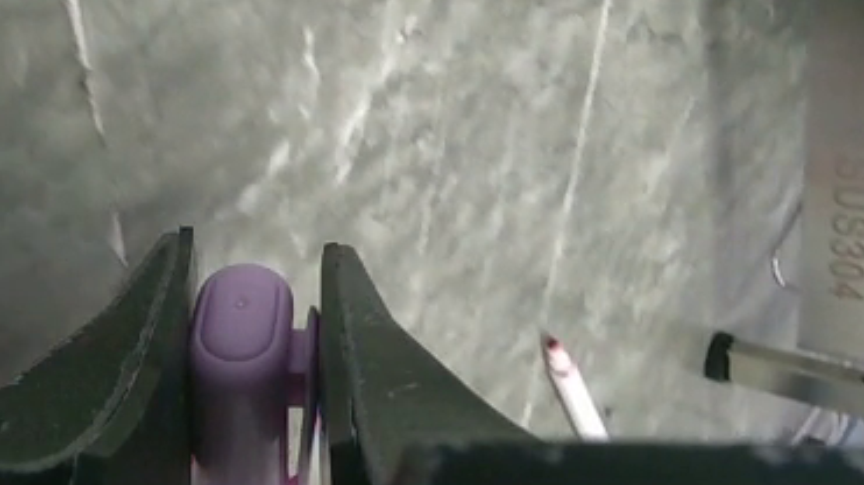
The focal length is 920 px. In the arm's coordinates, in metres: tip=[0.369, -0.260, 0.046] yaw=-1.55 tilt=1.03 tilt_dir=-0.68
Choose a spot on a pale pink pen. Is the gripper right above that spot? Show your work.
Pale pink pen: at (252, 367)
Where the gripper would land: (152, 227)
Error right in the image ≈ -0.022 m, after correcting for the viewing angle (in raw pixels, the point is right of the landing spot)
Error up in the image ≈ -0.006 m
Image right, in the arm's axes = (cos(yaw), sin(yaw)) = (cos(-1.55), sin(-1.55)) = (0.021, -1.000)
Image up, in the arm's axes = (-sin(yaw), cos(yaw)) = (1.000, 0.021)
Move = error right × image right + error up × image up = -0.022 × (0.021, -1.000) + (-0.006) × (1.000, 0.021) = (-0.006, 0.022) m
New position = tip + move = (0.369, -0.260) + (-0.006, 0.022) = (0.363, -0.238) m
Length of the move = √((-0.006)² + 0.022²) = 0.023 m
Lined up (within 0.02 m)? 0.023 ≥ 0.02, so no
